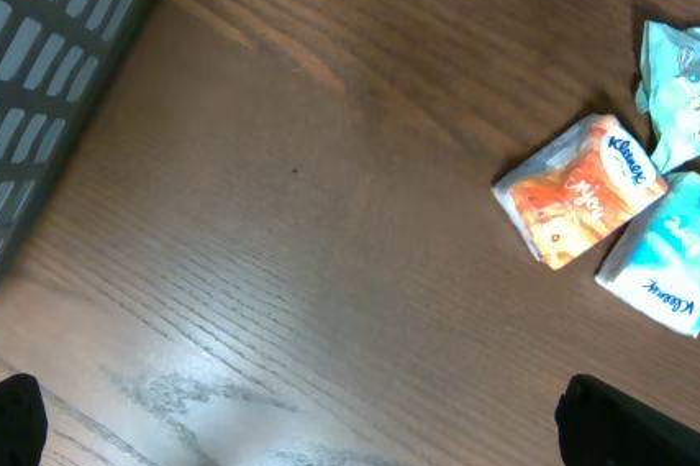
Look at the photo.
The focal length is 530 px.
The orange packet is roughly 3 inches across.
